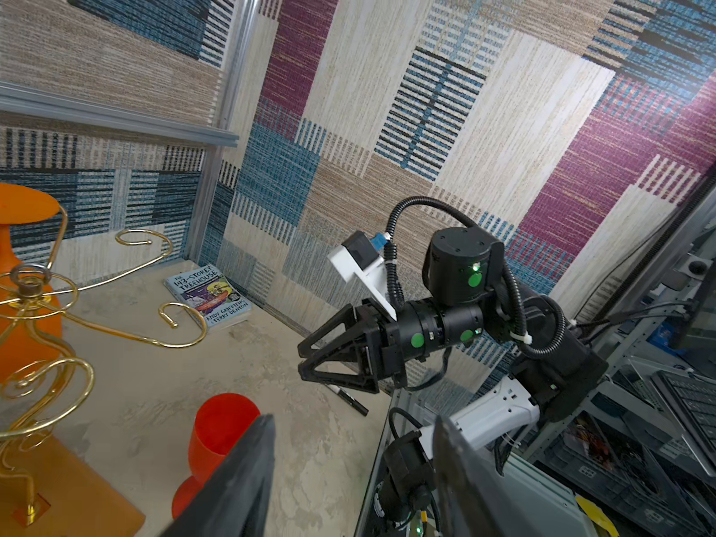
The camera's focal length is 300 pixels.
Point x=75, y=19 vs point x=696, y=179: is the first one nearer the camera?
Yes
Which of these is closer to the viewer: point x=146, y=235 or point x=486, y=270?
Point x=486, y=270, I think.
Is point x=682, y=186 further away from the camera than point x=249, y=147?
No
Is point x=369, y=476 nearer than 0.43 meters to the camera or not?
No
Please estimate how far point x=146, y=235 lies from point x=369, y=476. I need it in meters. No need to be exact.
Just about 0.75 meters.
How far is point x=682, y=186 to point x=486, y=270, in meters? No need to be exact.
Straight line: 0.55 meters.
